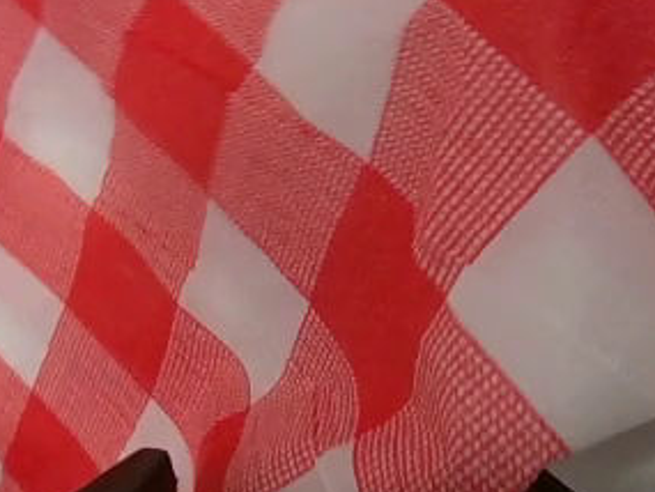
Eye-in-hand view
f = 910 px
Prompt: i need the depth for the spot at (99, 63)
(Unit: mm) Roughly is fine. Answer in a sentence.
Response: In camera coordinates, the spot at (99, 63) has a depth of 202 millimeters.

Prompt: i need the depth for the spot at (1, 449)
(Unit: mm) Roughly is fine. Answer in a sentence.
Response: In camera coordinates, the spot at (1, 449) has a depth of 232 millimeters.

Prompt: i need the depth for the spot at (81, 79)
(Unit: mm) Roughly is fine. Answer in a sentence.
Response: In camera coordinates, the spot at (81, 79) has a depth of 206 millimeters.

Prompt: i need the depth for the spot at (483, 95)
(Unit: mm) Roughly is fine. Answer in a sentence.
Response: In camera coordinates, the spot at (483, 95) has a depth of 139 millimeters.

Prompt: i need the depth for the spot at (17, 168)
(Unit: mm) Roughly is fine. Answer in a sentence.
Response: In camera coordinates, the spot at (17, 168) has a depth of 222 millimeters.

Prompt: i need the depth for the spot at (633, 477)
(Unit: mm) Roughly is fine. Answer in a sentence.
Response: In camera coordinates, the spot at (633, 477) has a depth of 147 millimeters.

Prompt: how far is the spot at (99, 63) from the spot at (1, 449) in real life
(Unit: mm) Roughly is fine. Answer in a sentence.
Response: A straight line from the spot at (1, 449) to the spot at (99, 63) would be 102 millimeters long.

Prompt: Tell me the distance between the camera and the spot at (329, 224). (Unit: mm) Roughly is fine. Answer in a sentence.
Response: From the lens, the spot at (329, 224) is about 164 millimeters away.

